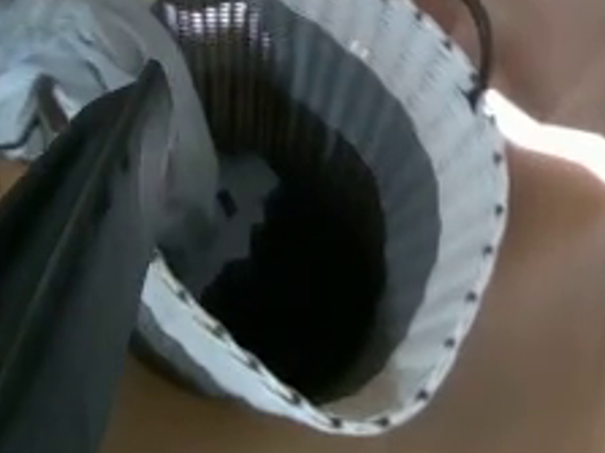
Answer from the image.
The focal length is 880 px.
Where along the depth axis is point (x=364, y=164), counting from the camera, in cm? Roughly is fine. 102cm, roughly.
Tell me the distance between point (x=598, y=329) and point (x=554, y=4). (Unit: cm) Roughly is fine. ~47cm
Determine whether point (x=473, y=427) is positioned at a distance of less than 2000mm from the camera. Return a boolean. true
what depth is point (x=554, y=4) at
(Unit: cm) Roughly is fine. Roughly 104cm.
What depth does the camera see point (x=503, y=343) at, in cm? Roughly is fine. Roughly 119cm.
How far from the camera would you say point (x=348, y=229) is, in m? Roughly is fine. Approximately 1.10m.
